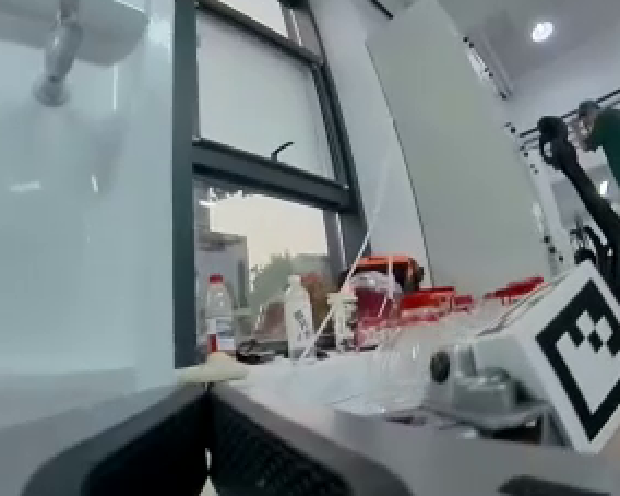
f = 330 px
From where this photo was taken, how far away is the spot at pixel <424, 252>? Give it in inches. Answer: 54.0 in
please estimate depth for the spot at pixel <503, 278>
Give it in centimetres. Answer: 117.6 cm
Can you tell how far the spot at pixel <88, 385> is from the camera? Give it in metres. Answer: 0.134 m
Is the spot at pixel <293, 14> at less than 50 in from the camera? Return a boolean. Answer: false
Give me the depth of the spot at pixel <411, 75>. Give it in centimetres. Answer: 145.6 cm
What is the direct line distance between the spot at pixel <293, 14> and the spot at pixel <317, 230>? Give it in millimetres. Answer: 1519 mm
